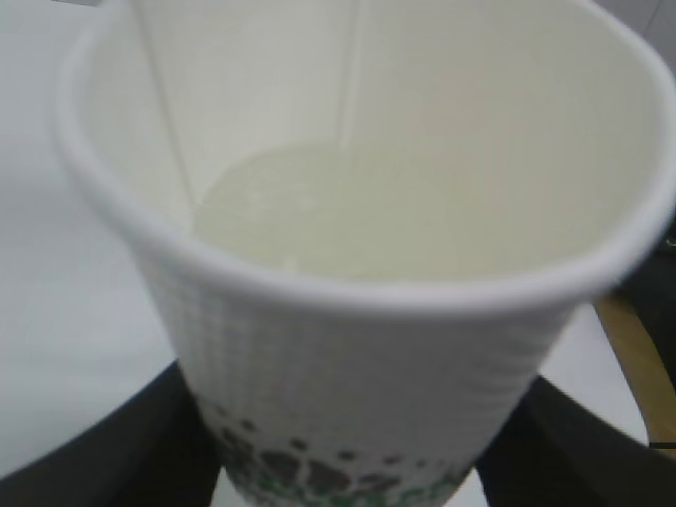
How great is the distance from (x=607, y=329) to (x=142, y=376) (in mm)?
224

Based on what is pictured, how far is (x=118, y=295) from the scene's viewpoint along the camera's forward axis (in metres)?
0.25

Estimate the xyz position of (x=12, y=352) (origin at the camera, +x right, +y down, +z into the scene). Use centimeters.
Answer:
(-13.7, 4.9, 22.0)

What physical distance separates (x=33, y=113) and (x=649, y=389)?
0.39 m

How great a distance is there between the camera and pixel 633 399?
0.24 metres

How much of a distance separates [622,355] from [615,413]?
31 millimetres

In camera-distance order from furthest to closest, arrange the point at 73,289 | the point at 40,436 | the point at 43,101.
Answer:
the point at 43,101 > the point at 73,289 > the point at 40,436

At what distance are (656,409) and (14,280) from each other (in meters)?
0.30

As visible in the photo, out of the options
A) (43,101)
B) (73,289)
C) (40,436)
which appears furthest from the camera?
(43,101)

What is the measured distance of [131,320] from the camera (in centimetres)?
23.9

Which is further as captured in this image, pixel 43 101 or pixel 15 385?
pixel 43 101

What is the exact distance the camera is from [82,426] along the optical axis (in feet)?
0.66

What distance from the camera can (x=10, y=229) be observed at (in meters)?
0.27

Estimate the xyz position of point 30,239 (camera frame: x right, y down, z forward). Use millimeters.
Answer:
(-158, 2, 269)

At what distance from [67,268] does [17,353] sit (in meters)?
0.05

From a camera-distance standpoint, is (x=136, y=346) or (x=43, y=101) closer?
(x=136, y=346)

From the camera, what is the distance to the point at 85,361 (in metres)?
0.22

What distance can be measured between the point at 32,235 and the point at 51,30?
10.44 inches

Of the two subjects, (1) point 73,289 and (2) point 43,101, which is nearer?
(1) point 73,289

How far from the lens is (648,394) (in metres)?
0.24

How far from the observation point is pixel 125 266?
262 millimetres

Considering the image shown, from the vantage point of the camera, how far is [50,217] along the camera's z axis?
0.924 ft

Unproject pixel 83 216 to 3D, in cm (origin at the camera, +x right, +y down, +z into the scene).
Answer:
(-13.8, -1.1, 28.5)
